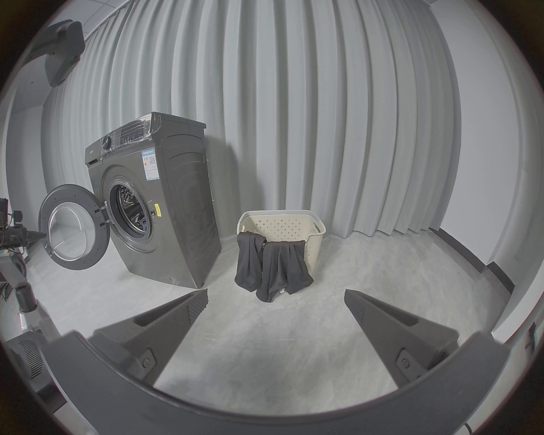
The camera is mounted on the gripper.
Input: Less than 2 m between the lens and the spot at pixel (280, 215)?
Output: Yes.
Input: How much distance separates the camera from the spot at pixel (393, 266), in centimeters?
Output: 81.4 cm.
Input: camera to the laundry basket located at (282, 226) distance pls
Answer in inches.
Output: 32.6 in.
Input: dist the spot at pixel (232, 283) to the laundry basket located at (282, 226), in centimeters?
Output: 43.0 cm.
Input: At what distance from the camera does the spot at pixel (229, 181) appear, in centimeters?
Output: 102.5 cm.
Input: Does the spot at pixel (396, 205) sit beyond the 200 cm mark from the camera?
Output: No.
